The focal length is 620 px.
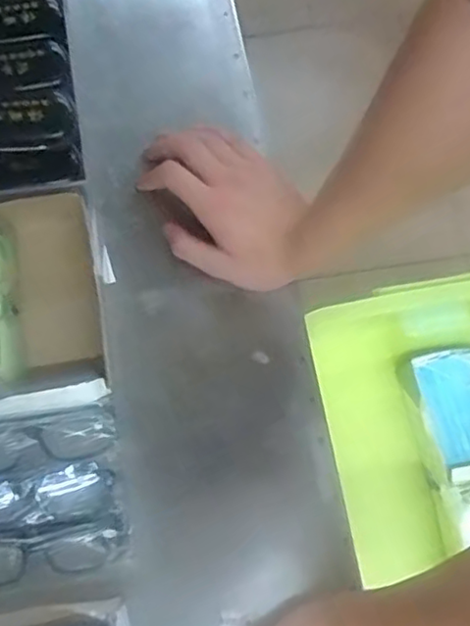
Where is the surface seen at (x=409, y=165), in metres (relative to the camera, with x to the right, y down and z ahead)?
(0.100, -0.085, 0.374)

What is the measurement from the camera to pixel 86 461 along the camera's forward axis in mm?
468

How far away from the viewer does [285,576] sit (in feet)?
1.57

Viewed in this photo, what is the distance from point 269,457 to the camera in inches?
19.76

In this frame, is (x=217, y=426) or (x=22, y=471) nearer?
(x=22, y=471)

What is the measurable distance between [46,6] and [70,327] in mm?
267

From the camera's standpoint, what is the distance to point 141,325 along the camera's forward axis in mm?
520

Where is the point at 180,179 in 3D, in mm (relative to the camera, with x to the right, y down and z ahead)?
(-45, -107, 510)

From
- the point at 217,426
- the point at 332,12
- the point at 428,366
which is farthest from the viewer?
the point at 332,12

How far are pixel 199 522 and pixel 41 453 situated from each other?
0.14 meters

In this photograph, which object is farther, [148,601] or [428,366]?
[428,366]

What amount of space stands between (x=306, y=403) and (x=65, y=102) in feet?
0.99

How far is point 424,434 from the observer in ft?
2.90

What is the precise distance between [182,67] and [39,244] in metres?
0.21

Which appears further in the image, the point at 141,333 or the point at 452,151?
the point at 141,333

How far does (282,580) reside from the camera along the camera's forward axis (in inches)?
18.82

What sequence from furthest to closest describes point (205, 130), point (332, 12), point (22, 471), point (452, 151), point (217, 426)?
point (332, 12), point (205, 130), point (217, 426), point (22, 471), point (452, 151)

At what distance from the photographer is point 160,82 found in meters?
0.58

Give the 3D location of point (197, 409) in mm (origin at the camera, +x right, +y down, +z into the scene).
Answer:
(-31, 80, 505)

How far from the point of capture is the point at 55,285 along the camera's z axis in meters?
0.53

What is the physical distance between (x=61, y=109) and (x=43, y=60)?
6.9 cm

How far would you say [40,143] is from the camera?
0.47 metres

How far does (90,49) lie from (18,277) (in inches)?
8.82
